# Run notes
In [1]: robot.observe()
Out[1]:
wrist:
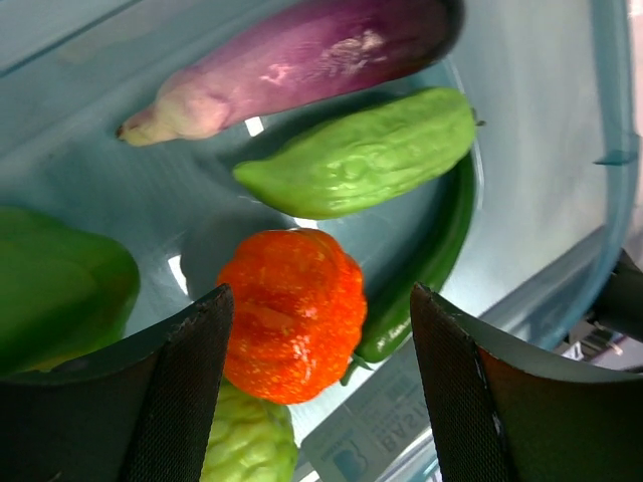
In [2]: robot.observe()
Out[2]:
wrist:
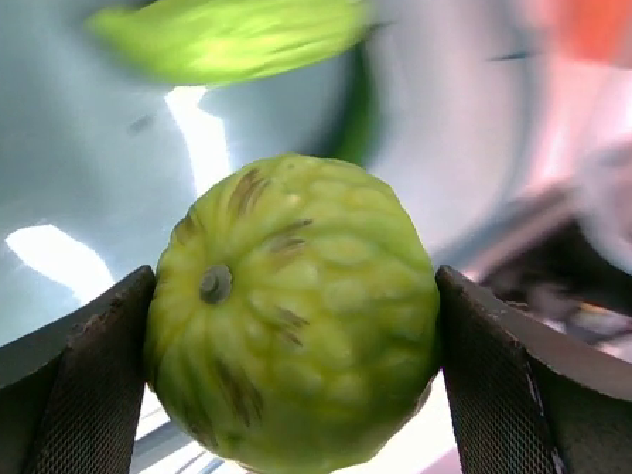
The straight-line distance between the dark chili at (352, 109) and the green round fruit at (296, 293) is 230 mm.
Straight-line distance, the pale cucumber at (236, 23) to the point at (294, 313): 174 mm.
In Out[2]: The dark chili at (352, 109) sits 323 mm from the camera.
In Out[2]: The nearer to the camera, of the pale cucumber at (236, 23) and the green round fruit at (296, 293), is the green round fruit.
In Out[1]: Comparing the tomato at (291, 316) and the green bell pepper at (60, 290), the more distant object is the tomato.
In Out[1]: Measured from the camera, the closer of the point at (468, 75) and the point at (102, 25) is the point at (102, 25).
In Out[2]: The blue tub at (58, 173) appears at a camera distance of 254 mm.
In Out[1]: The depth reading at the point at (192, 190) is 188 mm.
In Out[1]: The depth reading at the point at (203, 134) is 161 mm.
